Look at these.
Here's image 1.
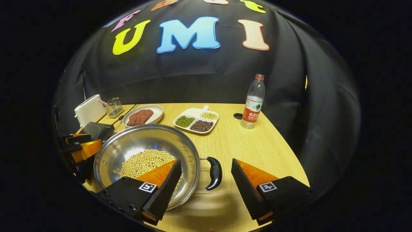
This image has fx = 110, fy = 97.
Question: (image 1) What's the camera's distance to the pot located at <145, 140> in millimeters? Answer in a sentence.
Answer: The z-distance from the camera to the pot located at <145, 140> is 260 millimeters.

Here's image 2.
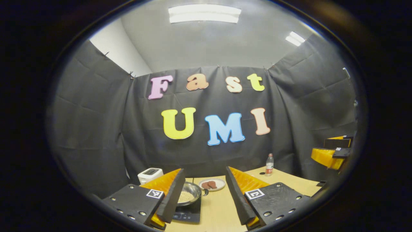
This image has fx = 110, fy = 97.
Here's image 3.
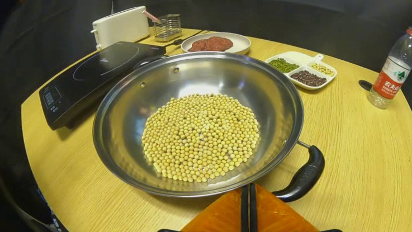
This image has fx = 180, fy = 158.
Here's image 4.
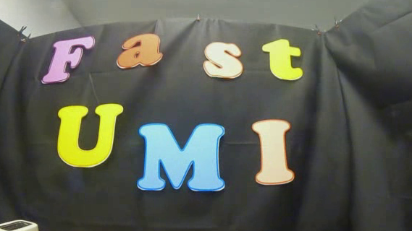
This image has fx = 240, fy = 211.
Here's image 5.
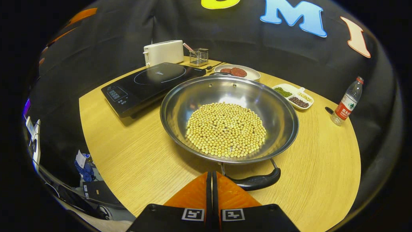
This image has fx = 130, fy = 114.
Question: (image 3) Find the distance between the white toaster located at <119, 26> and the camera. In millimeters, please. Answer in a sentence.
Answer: The picture puts the white toaster located at <119, 26> at a depth of 528 millimeters.

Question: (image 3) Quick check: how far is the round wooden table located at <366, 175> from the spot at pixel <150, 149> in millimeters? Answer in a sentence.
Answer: The distance of the round wooden table located at <366, 175> from the spot at pixel <150, 149> is about 310 millimeters.

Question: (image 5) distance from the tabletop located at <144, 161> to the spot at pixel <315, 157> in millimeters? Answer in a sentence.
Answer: distance from the tabletop located at <144, 161> to the spot at pixel <315, 157> is roughly 364 millimeters

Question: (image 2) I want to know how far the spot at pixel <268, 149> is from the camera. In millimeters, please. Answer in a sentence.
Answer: The distance from the camera to the spot at pixel <268, 149> comes out to 887 millimeters.

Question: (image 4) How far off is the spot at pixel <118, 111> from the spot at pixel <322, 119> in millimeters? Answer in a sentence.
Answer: The actual distance between the spot at pixel <322, 119> and the spot at pixel <118, 111> is close to 921 millimeters.

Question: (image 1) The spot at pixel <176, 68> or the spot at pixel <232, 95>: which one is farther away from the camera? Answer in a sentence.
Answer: Depth comparison of the spot at pixel <176, 68> and the spot at pixel <232, 95>: the farther is the spot at pixel <232, 95>.

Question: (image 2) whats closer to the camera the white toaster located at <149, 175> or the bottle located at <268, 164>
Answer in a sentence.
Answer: Of the two, the white toaster located at <149, 175> and the bottle located at <268, 164>, the one nearest the camera is the white toaster.

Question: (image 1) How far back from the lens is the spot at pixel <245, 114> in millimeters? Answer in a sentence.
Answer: The camera sees the spot at pixel <245, 114> at a depth of 363 millimeters.

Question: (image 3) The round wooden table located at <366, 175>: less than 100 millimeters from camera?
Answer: No

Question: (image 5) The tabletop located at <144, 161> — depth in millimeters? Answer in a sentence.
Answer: The tabletop located at <144, 161> sits 199 millimeters from the camera.

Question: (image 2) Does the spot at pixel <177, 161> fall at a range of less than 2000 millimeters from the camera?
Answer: Yes

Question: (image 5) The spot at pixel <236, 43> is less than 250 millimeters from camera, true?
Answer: No

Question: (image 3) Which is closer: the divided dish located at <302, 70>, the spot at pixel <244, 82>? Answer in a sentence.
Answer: Of the divided dish located at <302, 70> and the spot at pixel <244, 82>, the shallower in depth is the spot at pixel <244, 82>.

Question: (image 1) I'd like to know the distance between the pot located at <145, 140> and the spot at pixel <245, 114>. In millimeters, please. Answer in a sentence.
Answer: As the crow flies, the pot located at <145, 140> to the spot at pixel <245, 114> is 351 millimeters.

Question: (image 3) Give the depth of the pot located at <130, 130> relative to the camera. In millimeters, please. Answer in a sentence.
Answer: The picture puts the pot located at <130, 130> at a depth of 248 millimeters.

